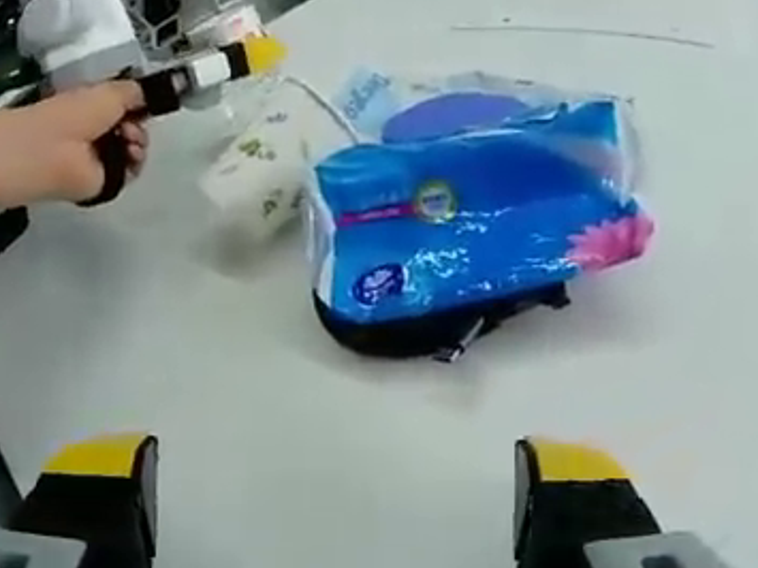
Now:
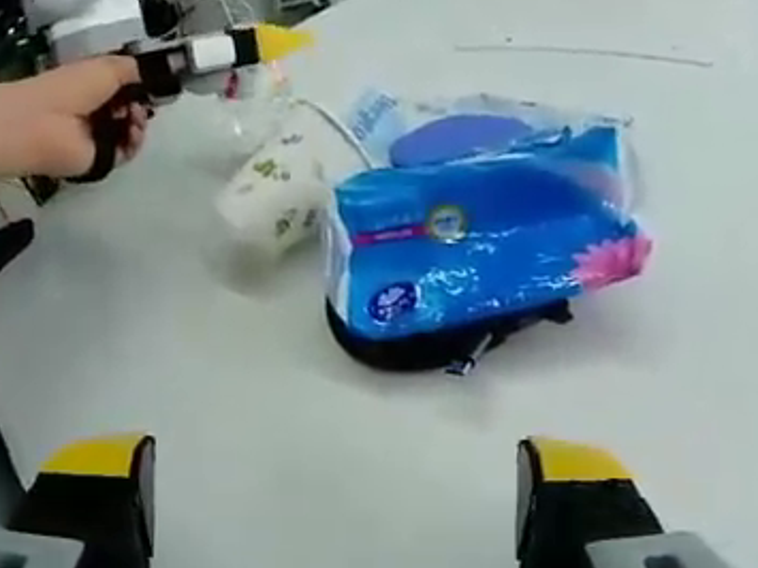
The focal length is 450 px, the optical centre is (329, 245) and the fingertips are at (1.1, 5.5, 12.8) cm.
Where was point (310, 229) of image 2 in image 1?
[297, 210]
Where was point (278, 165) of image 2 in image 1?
[263, 144]
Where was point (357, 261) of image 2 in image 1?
[341, 242]
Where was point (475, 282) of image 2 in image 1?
[465, 264]
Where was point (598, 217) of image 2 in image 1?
[596, 196]
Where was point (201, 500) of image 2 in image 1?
[197, 492]
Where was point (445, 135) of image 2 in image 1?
[437, 113]
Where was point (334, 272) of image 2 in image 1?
[317, 253]
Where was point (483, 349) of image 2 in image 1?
[475, 334]
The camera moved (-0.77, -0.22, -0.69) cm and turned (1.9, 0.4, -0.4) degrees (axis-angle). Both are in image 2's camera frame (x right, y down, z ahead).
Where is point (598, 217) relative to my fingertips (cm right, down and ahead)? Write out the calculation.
Same point in image 1: (596, 196)
Lens distortion: too large to triangulate
Depth by eye: about 16.7 cm
Right of the camera: about 11.4 cm
Down from the camera: about -1.2 cm
Offset = (right, down, depth) - fingertips = (11.4, -1.2, 16.7) - (1.1, 5.5, 12.8) = (10.3, -6.7, 3.9) cm
Is that point where the fingertips would close? no
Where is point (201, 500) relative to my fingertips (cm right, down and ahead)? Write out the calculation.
Same point in image 1: (197, 492)
Lens distortion: too large to triangulate
Depth by eye: about 16.7 cm
Right of the camera: about -5.5 cm
Down from the camera: about 11.1 cm
Offset = (right, down, depth) - fingertips = (-5.5, 11.1, 16.7) - (1.1, 5.5, 12.8) = (-6.6, 5.6, 3.9) cm
Is that point where the fingertips would close? no
